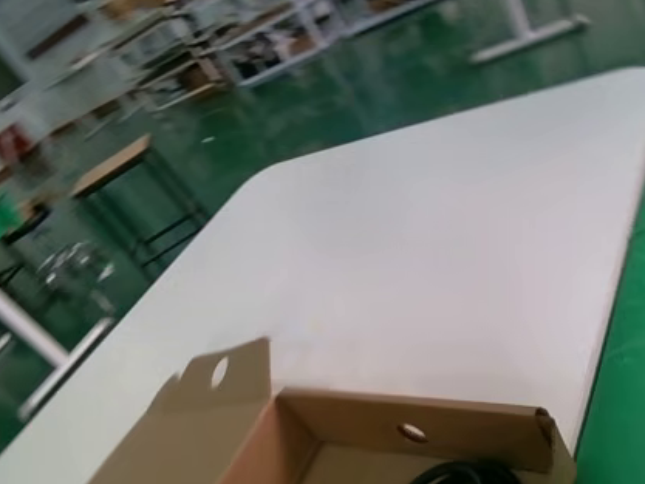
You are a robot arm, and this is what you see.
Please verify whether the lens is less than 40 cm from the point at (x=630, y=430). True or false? True
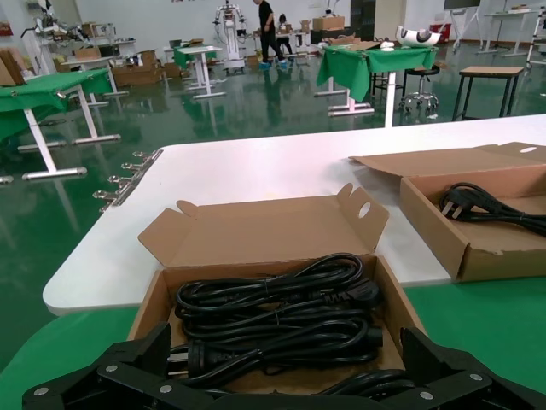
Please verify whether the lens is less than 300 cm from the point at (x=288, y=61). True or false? False
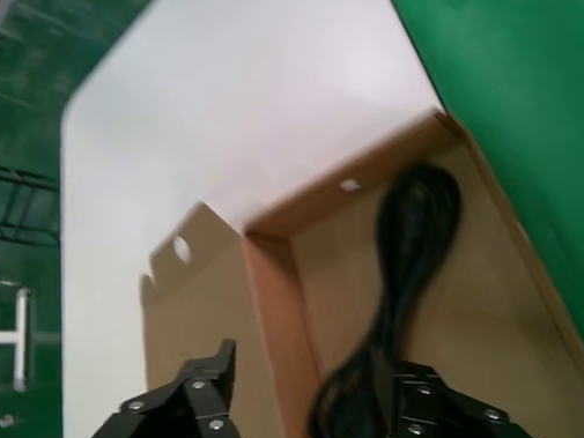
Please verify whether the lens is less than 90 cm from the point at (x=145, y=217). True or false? True
